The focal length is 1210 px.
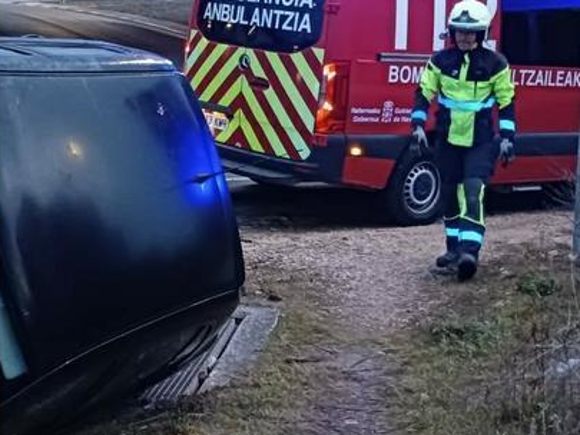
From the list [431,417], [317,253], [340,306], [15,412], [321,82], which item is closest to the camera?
[15,412]

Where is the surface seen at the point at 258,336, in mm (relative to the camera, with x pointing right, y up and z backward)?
(-147, -529, -5468)

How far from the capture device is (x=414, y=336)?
569 centimetres

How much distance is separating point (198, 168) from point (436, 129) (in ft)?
13.0

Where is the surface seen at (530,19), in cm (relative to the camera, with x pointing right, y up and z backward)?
(193, 162, -1014)

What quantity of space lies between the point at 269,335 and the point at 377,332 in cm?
56

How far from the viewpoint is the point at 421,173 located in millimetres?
9598

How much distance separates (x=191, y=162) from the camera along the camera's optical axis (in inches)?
172

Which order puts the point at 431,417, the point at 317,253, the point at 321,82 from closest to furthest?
1. the point at 431,417
2. the point at 317,253
3. the point at 321,82

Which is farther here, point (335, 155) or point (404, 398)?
point (335, 155)

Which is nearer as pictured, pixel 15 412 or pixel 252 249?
pixel 15 412

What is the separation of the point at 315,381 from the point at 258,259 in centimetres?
224

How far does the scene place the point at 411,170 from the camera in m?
9.46

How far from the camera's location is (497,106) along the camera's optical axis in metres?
7.60

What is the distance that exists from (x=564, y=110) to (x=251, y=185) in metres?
2.73

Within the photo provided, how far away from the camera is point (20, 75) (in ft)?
12.2

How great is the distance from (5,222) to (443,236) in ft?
18.2

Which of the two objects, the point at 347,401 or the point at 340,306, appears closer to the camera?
the point at 347,401

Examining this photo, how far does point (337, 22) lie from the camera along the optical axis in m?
8.88

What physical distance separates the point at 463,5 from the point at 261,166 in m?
2.17

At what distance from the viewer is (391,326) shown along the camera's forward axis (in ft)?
19.4

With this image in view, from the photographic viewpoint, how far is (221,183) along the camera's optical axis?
4.58m

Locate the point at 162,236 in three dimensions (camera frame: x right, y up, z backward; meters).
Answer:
(-0.43, -0.07, -4.12)
